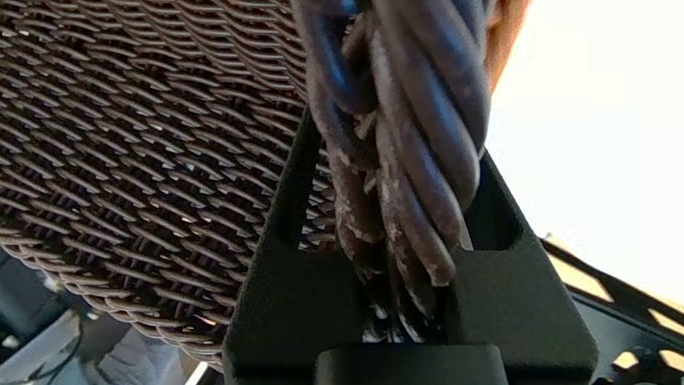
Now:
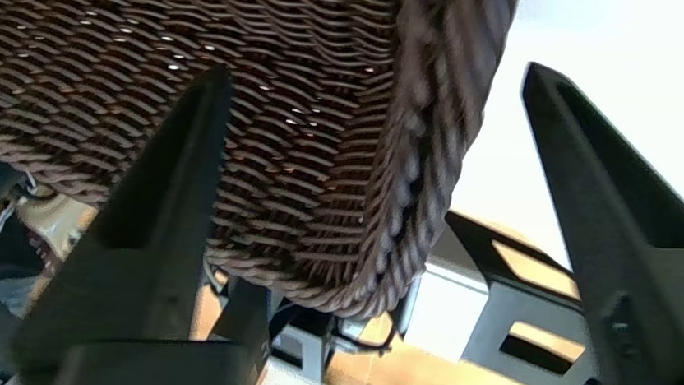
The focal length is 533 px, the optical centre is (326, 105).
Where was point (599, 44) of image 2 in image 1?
[621, 37]
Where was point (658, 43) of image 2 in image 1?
[680, 38]
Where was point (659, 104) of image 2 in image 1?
[679, 100]
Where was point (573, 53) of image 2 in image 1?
[595, 44]
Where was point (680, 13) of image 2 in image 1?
out of view
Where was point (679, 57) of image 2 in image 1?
out of view
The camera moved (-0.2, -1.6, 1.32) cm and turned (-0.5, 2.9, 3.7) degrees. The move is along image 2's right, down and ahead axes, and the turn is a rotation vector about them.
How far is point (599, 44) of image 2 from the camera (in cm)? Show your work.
Same point in image 1: (621, 37)
Lens distortion: small
With the camera's turn undone = (621, 37) rotated by (0.5, -2.9, -3.7) degrees = (582, 17)
Parallax in y = 17 - 44 = -27 px
Pixels from centre = 17 - 105 = -88 px
Depth = (focal length * move down - pixels from centre * move ahead) / parallax = (533 * (-1.6) - (-88) * 1.32) / (-27) = (-852.8 - (-116.16)) / (-27) = -736.64 / (-27) = 27.3 cm
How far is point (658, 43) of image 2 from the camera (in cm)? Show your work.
Same point in image 1: (680, 38)
Lens distortion: small
With the camera's turn undone = (680, 38) rotated by (0.5, -2.9, -3.7) degrees = (638, 14)
Parallax in y = 14 - 43 = -29 px
Pixels from centre = 14 - 105 = -91 px
Depth = (focal length * move down - pixels from centre * move ahead) / parallax = (533 * (-1.6) - (-91) * 1.32) / (-29) = (-852.8 - (-120.12)) / (-29) = -732.68 / (-29) = 25.3 cm
